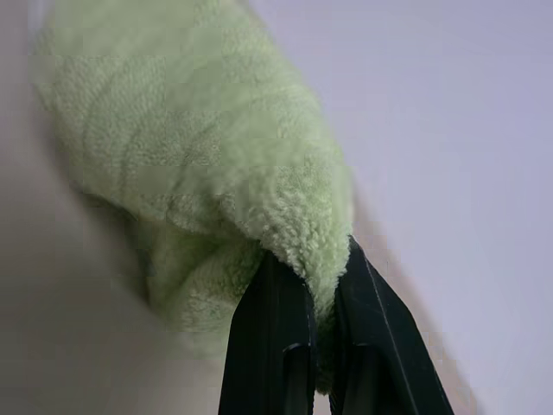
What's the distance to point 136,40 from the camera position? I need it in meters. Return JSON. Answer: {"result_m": 0.10}
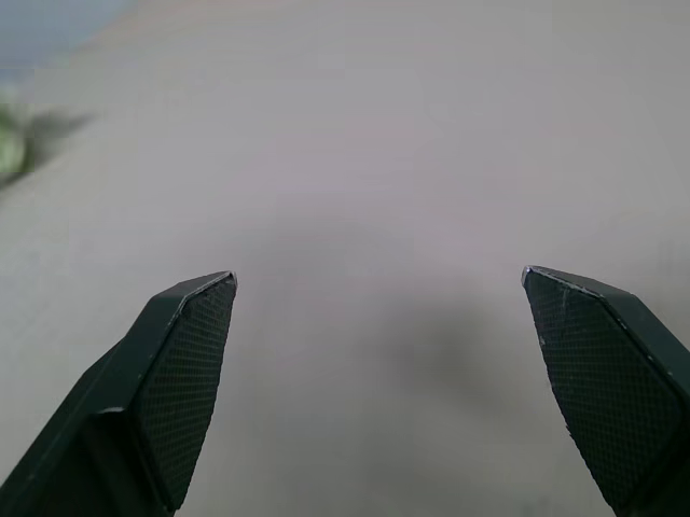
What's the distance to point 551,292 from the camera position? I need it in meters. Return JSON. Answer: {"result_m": 0.09}
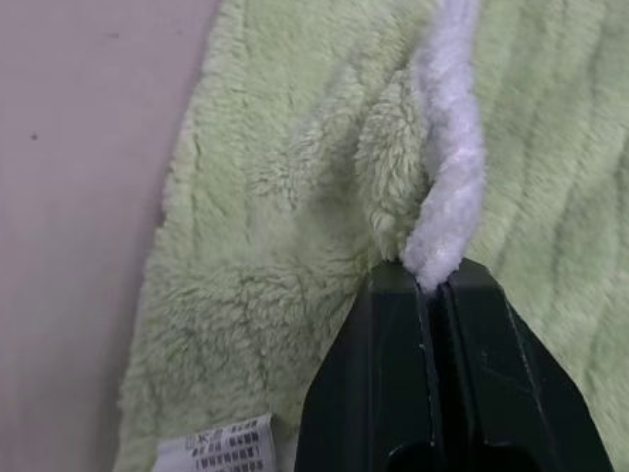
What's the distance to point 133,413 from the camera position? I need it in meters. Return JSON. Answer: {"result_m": 0.12}
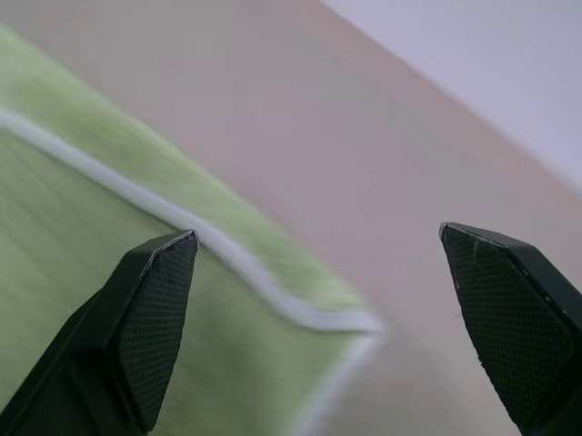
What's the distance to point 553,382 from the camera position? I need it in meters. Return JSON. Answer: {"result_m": 0.06}
